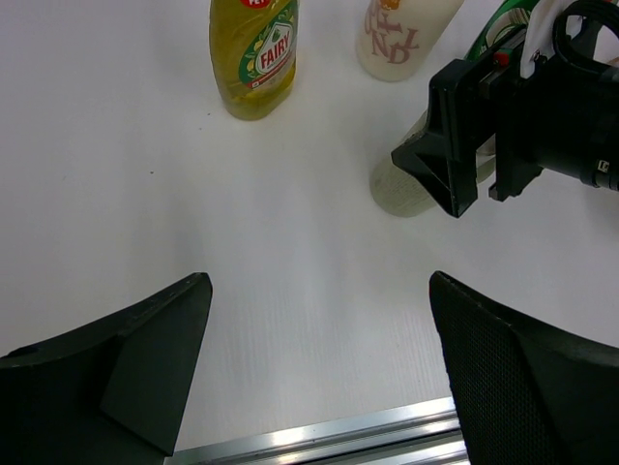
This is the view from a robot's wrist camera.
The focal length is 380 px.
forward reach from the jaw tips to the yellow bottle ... 20 cm
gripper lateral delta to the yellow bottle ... left 5 cm
